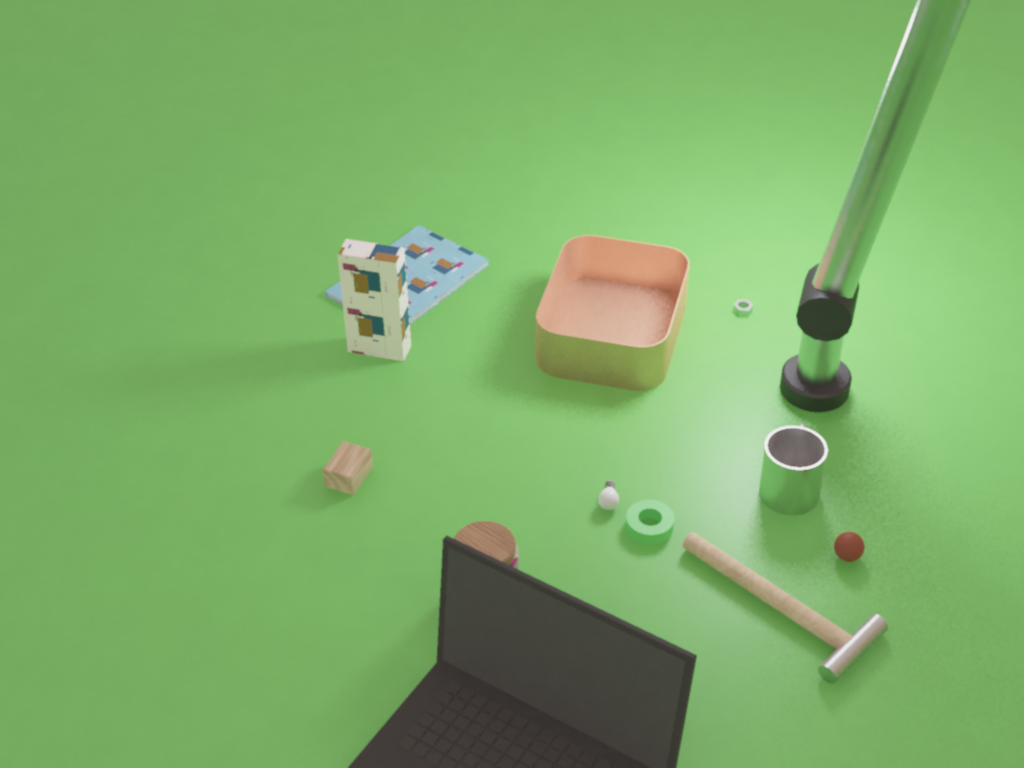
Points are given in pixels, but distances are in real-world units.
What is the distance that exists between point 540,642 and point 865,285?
969mm

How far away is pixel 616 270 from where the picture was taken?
2.522 metres

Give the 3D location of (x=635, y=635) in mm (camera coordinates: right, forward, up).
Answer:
(135, 1757, -275)

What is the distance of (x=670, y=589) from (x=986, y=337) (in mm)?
712

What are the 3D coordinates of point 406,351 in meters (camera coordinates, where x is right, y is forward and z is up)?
(-0.158, 2.410, 0.049)

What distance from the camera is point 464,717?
191.0 centimetres

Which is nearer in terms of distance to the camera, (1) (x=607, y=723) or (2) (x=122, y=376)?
(1) (x=607, y=723)

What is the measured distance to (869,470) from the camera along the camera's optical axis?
2224 millimetres

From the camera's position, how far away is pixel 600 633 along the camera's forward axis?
178.5 centimetres

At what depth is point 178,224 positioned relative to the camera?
8.750 feet

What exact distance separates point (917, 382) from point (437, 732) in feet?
3.028

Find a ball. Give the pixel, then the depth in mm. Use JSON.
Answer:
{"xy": [849, 546], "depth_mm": 2074}

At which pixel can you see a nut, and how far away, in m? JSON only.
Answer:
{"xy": [743, 308], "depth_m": 2.467}

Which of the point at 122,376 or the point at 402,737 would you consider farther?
the point at 122,376

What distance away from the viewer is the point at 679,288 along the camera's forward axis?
2.500 meters

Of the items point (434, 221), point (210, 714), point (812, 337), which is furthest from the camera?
point (434, 221)

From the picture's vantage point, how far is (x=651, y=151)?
110.63 inches

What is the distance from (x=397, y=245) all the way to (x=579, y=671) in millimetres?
980

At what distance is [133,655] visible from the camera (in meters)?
2.000
